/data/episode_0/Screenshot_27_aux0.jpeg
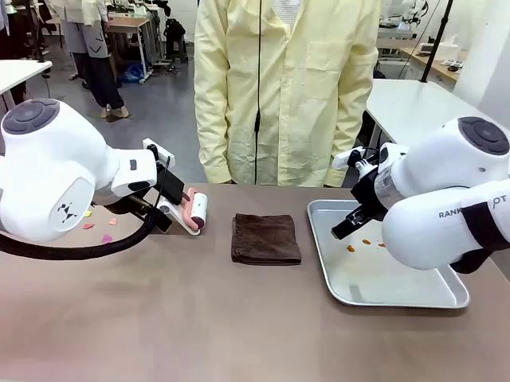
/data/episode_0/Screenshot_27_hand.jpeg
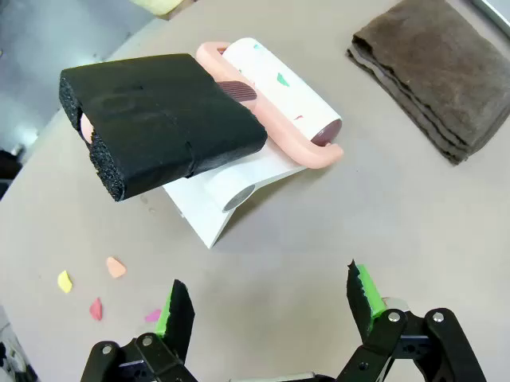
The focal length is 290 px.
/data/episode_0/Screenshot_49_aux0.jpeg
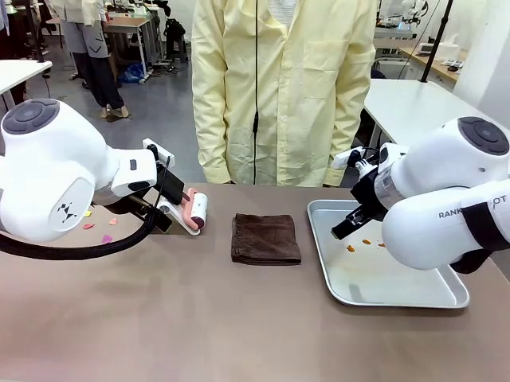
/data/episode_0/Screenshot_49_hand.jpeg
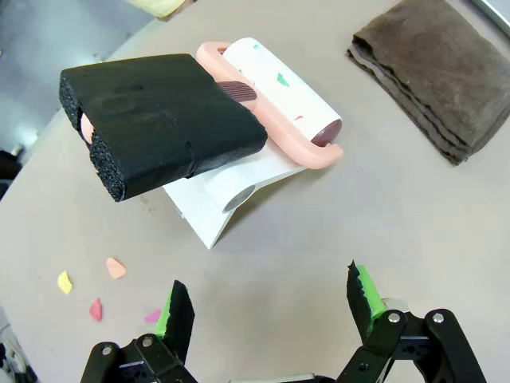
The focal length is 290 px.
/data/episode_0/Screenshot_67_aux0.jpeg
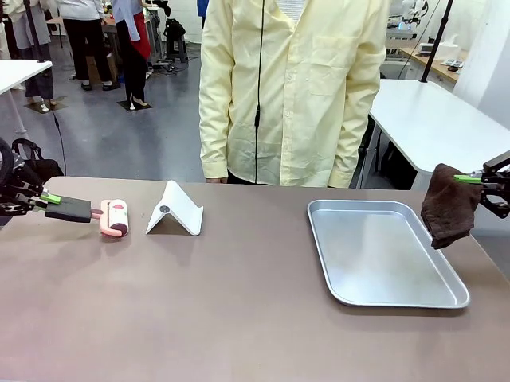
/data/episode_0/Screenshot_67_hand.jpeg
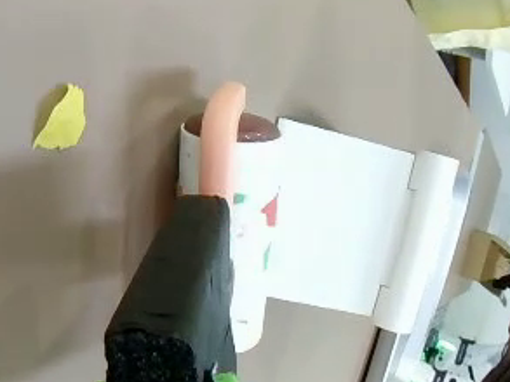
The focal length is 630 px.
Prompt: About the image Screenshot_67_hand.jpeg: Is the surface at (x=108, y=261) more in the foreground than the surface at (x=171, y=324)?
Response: no

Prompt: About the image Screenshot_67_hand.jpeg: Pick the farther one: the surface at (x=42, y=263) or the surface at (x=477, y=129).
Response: surface at (x=477, y=129)

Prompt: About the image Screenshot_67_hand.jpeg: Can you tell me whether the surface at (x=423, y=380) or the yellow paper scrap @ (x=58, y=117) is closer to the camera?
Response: yellow paper scrap @ (x=58, y=117)

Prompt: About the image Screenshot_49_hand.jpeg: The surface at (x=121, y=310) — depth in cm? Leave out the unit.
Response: 25

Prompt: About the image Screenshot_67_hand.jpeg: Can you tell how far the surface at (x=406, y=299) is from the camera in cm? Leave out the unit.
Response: 36

